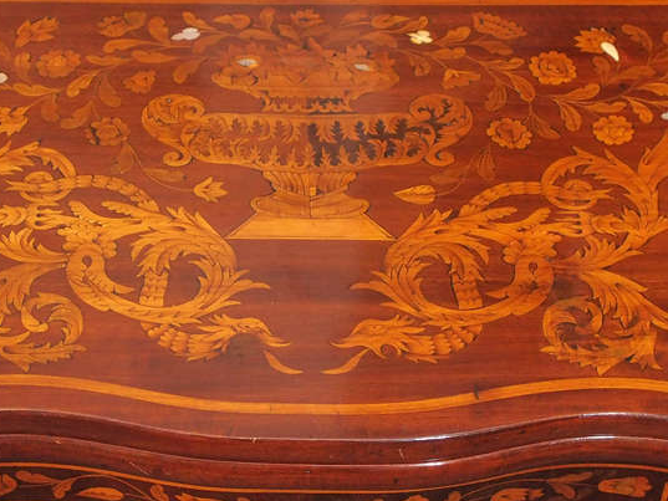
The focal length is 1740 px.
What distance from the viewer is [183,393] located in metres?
1.18

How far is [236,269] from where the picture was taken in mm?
1264

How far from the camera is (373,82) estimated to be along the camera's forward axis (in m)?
1.42

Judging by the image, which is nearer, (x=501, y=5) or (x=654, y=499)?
(x=654, y=499)

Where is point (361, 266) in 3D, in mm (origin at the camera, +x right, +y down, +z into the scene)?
(20, 12, 1273)

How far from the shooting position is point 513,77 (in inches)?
56.1

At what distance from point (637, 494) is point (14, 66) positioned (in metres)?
0.60

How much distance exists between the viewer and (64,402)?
1166 millimetres

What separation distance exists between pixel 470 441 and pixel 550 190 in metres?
0.25

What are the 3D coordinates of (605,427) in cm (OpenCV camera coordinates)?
(18, 12, 118)

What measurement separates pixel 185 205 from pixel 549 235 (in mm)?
272

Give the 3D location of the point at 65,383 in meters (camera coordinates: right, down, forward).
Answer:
(-0.18, 0.09, 1.18)

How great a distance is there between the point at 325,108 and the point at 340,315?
0.75 ft

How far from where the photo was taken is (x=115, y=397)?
46.1 inches

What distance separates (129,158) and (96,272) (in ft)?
0.42

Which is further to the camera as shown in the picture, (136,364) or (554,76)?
(554,76)

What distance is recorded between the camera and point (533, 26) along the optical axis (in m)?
1.47

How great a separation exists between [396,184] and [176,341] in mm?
233

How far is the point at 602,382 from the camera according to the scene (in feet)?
3.92

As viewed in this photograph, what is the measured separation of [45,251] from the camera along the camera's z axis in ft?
4.14
